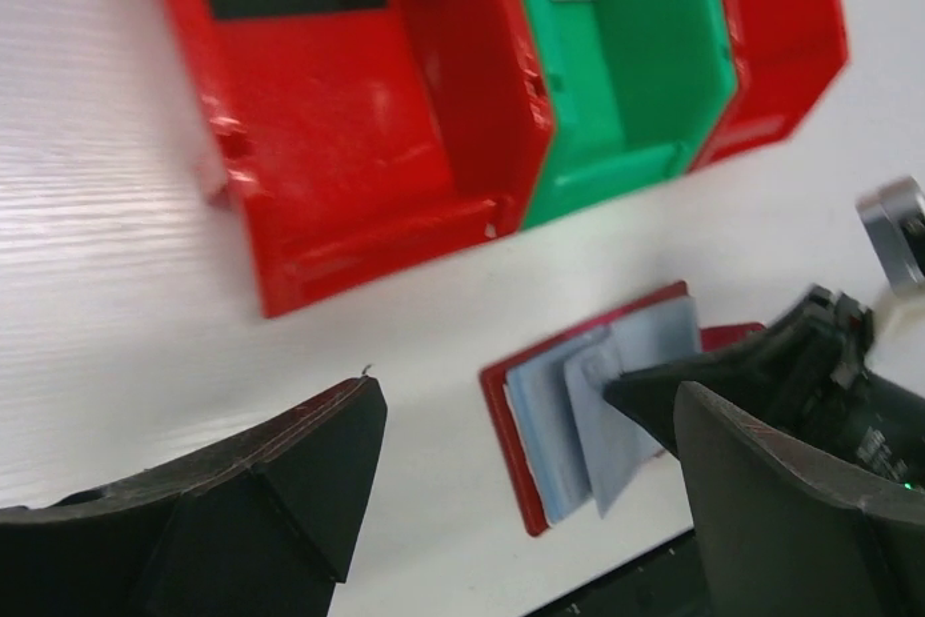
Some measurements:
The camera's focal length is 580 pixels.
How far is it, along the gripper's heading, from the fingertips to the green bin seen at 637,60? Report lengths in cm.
23.9 cm
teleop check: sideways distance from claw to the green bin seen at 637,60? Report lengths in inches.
Right 2.1 in
